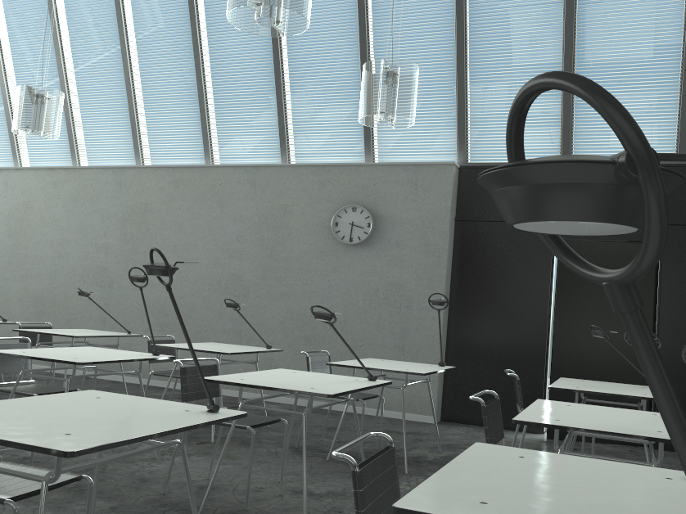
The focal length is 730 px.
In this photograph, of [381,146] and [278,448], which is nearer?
[278,448]

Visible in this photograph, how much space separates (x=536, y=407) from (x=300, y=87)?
524 centimetres

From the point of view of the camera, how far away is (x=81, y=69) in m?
8.79

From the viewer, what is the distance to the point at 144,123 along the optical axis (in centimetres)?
860

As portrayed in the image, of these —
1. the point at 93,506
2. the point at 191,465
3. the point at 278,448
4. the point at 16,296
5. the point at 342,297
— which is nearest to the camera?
the point at 93,506

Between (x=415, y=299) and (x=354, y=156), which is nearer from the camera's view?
(x=415, y=299)

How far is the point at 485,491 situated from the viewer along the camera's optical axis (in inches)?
65.9

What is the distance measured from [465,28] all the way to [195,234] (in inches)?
142

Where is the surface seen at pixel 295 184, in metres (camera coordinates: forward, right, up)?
(7.75, -0.50, 0.78)

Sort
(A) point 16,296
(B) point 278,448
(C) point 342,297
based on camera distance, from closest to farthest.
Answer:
(B) point 278,448 → (C) point 342,297 → (A) point 16,296

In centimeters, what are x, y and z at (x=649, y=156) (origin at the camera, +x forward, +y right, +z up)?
(38, 16, 5)

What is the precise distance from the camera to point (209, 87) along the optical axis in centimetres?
821

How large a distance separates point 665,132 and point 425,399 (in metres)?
3.28

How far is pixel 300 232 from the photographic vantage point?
766 centimetres

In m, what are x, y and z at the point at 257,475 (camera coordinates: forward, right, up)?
(4.39, -0.52, -1.32)

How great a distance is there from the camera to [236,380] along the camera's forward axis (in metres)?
3.49

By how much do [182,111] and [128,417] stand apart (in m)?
6.64

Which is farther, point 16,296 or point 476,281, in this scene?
point 16,296

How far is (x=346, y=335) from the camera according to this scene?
735 centimetres

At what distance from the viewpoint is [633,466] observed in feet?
6.91

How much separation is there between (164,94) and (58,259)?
7.93ft

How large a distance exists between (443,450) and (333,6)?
4.56m

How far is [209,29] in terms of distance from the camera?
8.04 m
